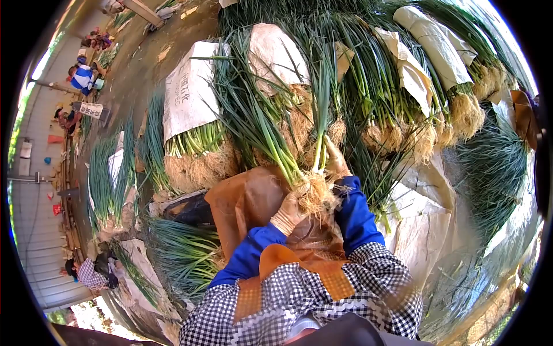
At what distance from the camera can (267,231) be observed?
0.438m

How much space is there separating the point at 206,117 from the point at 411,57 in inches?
35.60

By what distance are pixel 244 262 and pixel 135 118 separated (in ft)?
5.819

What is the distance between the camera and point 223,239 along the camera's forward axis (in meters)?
0.533

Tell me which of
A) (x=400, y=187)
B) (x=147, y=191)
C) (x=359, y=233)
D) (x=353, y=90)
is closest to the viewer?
(x=359, y=233)

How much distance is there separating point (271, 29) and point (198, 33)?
966 millimetres

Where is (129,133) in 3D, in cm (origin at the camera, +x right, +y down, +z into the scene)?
(-150.5, -42.7, 126.3)

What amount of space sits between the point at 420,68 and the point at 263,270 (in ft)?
2.776

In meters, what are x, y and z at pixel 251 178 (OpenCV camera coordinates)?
(-0.077, 0.009, 0.501)

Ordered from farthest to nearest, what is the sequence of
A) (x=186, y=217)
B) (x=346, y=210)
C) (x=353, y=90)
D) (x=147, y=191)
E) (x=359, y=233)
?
(x=147, y=191), (x=186, y=217), (x=353, y=90), (x=346, y=210), (x=359, y=233)

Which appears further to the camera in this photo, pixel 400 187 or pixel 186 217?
pixel 186 217

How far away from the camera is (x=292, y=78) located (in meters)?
0.591

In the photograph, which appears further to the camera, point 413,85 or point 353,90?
point 353,90

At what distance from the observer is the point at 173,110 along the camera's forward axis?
0.675 metres

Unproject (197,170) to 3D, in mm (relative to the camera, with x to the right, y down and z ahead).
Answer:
(-327, -21, 656)

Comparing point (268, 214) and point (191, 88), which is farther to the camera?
point (191, 88)

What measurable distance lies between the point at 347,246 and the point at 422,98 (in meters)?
0.628

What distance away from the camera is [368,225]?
40.9 centimetres

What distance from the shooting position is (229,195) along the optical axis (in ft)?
1.795

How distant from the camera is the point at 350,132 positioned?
629 millimetres

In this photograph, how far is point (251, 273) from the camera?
0.370 meters

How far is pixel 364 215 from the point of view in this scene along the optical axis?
433 mm

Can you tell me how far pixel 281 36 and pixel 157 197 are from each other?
3.737ft
